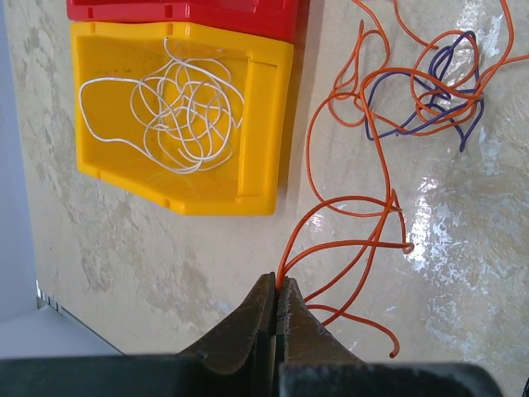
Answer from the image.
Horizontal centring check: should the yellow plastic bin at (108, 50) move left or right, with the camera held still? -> Right
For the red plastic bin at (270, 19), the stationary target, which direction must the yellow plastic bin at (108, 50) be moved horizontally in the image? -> Right
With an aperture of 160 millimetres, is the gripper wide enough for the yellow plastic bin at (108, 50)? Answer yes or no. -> Yes
